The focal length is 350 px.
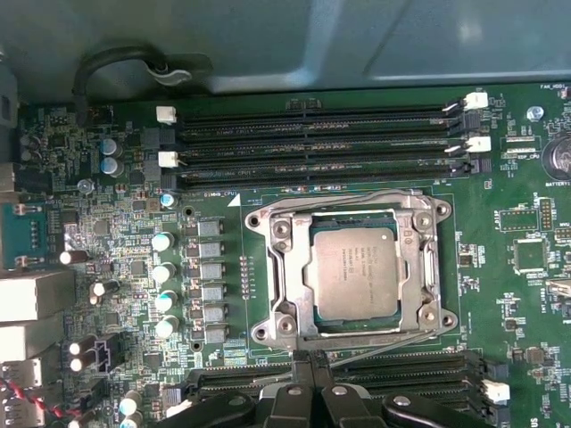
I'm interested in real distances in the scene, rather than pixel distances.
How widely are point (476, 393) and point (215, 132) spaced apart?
17.8 centimetres

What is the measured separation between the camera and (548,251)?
179 mm

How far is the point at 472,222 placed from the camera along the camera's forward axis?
178 millimetres

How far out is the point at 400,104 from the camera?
0.579 feet

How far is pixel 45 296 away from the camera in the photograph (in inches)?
5.87

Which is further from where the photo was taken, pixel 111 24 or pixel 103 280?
pixel 103 280

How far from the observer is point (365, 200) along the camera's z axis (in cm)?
17.5

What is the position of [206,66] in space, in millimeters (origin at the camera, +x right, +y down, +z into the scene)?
(-35, -67, 155)

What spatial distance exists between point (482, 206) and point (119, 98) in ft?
0.62

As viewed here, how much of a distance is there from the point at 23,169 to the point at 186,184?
0.229 ft

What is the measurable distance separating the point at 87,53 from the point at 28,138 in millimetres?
67

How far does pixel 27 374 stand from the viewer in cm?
15.6

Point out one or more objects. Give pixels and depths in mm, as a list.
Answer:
- cpu cover (411, 267): 170 mm

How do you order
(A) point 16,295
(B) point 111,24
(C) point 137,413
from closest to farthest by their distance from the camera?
(B) point 111,24 < (A) point 16,295 < (C) point 137,413

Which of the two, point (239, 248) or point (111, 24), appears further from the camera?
point (239, 248)

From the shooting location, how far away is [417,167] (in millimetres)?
175

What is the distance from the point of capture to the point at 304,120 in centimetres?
17.4

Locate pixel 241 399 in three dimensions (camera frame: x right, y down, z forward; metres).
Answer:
(-0.013, 0.051, 0.099)
